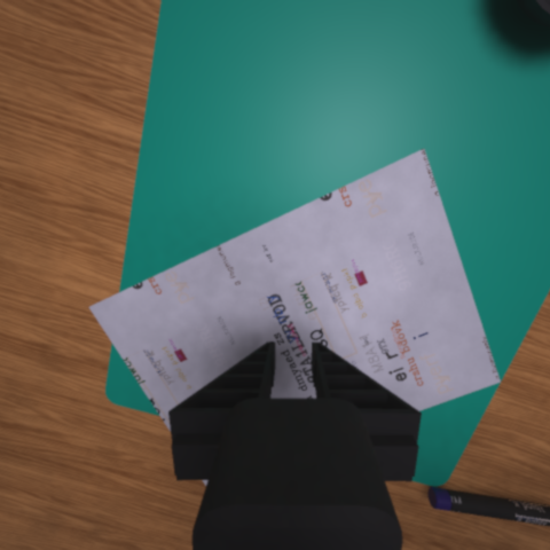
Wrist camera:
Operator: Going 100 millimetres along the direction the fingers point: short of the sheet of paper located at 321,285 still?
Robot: Nope
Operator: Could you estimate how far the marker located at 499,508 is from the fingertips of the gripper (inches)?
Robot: 11 inches
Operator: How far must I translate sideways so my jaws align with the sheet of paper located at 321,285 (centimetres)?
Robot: Right 2 centimetres
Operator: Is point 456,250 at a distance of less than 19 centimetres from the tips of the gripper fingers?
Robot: Yep
